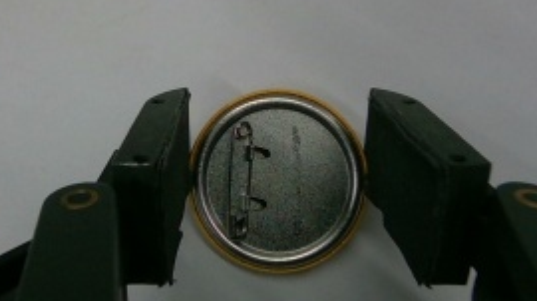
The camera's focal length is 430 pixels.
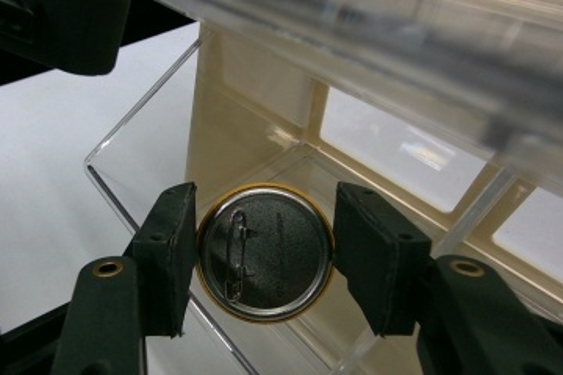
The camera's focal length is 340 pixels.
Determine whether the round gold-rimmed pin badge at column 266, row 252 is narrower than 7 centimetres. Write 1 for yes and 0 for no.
1
